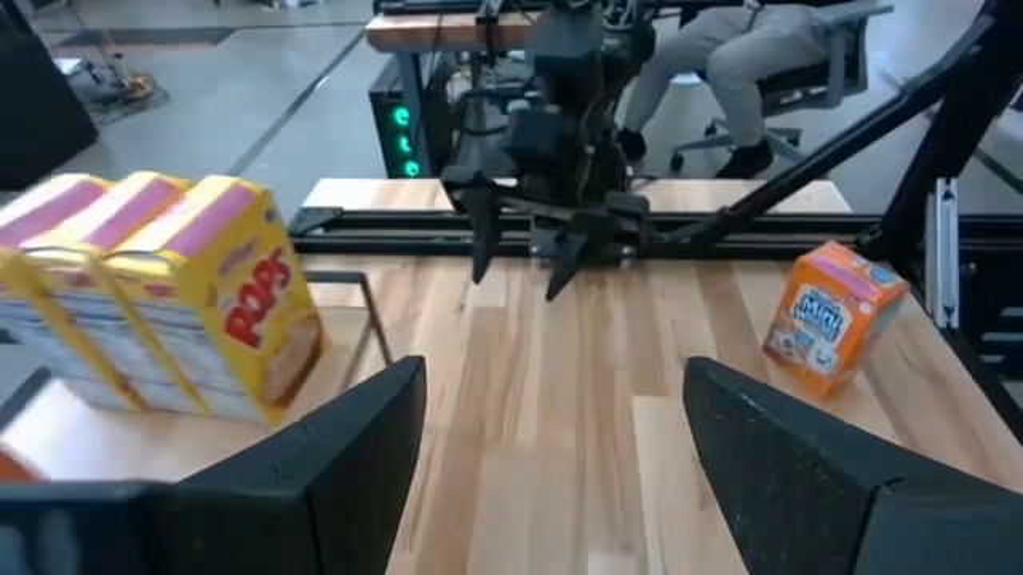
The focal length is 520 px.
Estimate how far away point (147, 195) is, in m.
0.26
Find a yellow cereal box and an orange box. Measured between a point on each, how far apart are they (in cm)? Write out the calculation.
Yellow cereal box: pixel (208, 272), depth: about 24.0 cm
Orange box: pixel (836, 312), depth: about 42.9 cm
Difference in the image plane: about 41.2 cm
Depth difference = 42.9 - 24.0 = 18.9 cm
Distance = sqrt(difference in the image plane^2 + depth difference^2) = sqrt(41.2^2 + 18.9^2) = 45.3 cm
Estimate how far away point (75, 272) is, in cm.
23.5
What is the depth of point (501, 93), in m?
2.41
